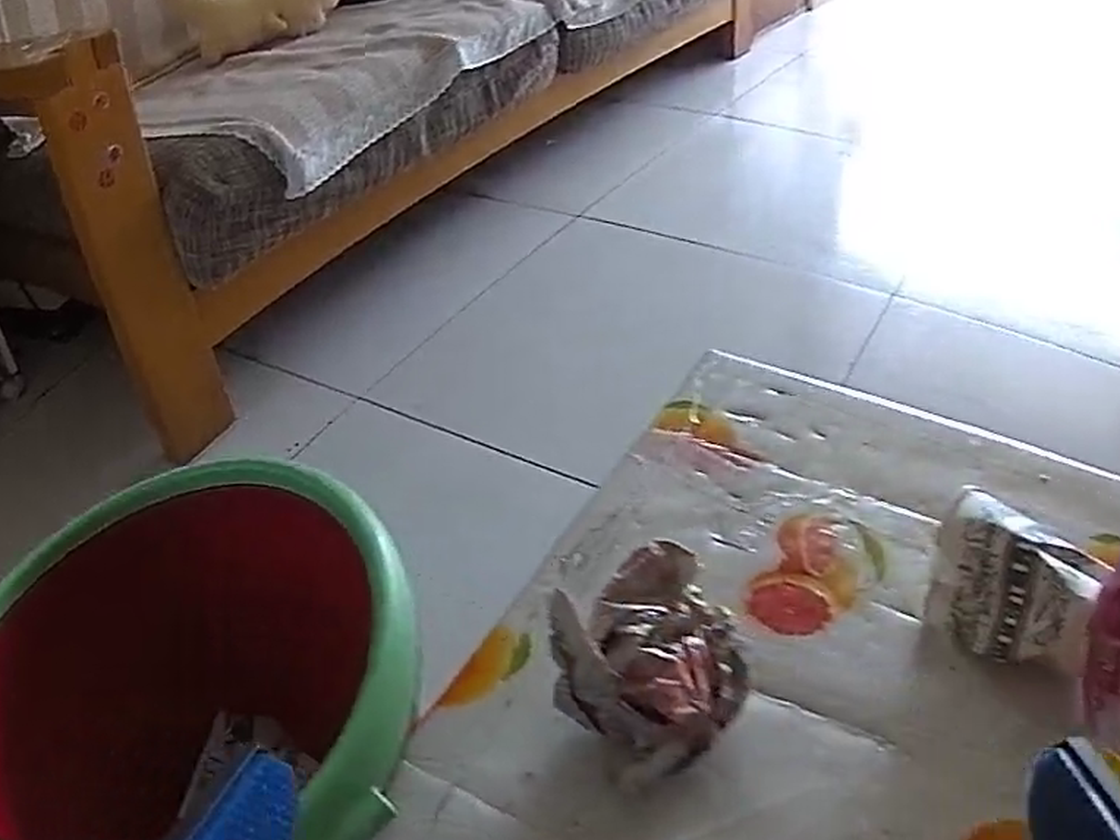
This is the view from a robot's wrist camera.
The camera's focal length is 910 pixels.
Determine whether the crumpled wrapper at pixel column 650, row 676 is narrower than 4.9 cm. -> nope
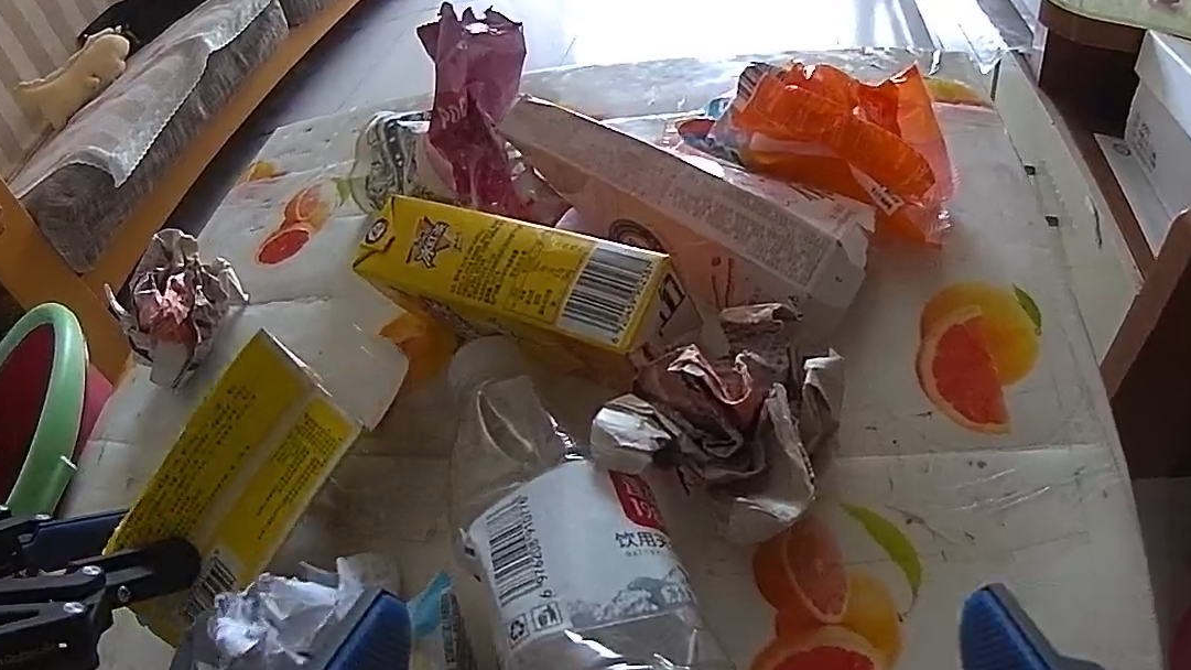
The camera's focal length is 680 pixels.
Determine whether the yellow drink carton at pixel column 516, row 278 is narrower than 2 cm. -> nope
